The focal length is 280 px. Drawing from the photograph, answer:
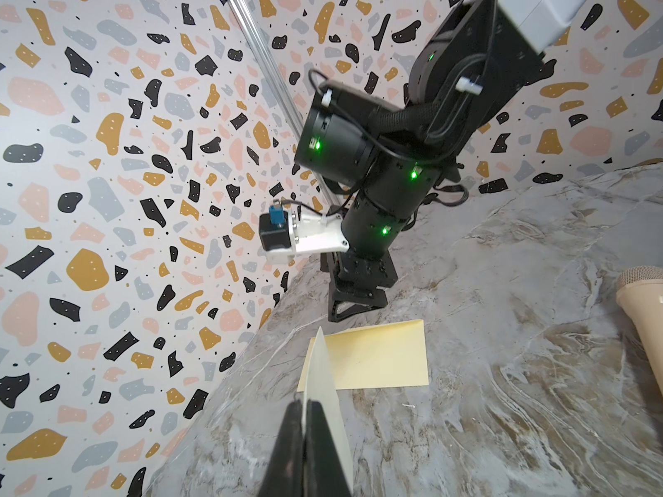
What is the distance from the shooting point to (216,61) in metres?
0.658

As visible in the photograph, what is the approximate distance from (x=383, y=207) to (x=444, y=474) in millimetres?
280

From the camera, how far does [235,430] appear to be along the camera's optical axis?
465 millimetres

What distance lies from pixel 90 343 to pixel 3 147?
0.305m

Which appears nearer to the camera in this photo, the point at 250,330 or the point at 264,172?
the point at 250,330

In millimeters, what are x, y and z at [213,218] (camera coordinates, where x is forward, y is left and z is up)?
(624, 275, 63)

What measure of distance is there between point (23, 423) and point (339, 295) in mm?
506

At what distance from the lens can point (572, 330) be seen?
36.7cm

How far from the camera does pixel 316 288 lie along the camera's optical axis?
681 mm

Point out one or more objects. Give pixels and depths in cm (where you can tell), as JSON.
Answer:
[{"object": "letter", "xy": [324, 369]}, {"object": "pale yellow envelope", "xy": [382, 361], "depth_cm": 44.6}]

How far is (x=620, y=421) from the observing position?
0.287 m

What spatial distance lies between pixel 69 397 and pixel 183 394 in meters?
0.189

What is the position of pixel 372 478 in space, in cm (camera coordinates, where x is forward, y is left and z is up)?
(33.0, -4.8, -26.0)

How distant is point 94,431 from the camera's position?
42.3 cm

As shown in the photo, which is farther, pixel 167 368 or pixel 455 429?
pixel 167 368

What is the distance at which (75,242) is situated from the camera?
0.428m

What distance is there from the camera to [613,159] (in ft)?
1.970

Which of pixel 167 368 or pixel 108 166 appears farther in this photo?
pixel 167 368
